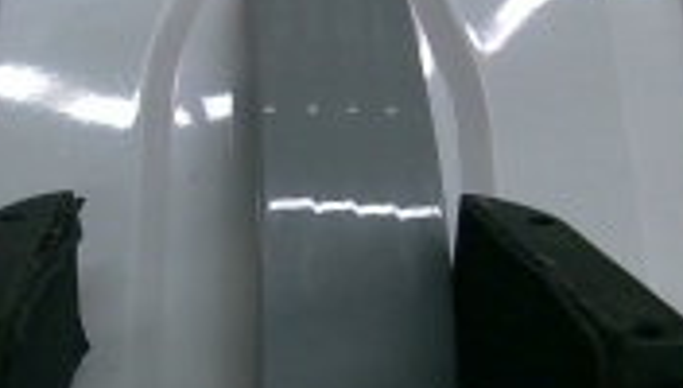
The camera sees the spot at pixel (331, 1) at a depth of 13.5 cm.
The depth of the spot at pixel (587, 48) is 16.3 cm.
The z-distance from the camera to the spot at pixel (661, 347) is 7.5 cm.
Relative to the camera, the spot at pixel (211, 289) sits at a depth of 12.8 cm.
The spot at pixel (300, 308) sits 9.4 cm from the camera.
Out of the spot at pixel (646, 95) and the spot at pixel (650, 304), the one further from the camera is the spot at pixel (646, 95).
Straight-line distance, the spot at pixel (646, 95) to the spot at pixel (661, 347): 9.8 cm.
